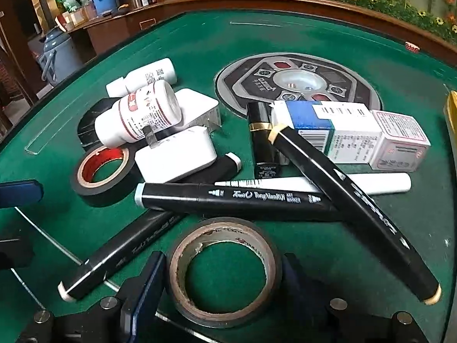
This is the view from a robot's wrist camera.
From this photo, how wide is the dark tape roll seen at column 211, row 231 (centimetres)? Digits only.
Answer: 5.5
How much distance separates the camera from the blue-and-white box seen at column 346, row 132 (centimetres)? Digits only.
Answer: 14.3
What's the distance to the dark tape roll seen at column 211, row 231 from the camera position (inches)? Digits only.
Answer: 5.1
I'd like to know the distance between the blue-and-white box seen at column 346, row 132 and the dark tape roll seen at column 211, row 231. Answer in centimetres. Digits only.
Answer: 11.2
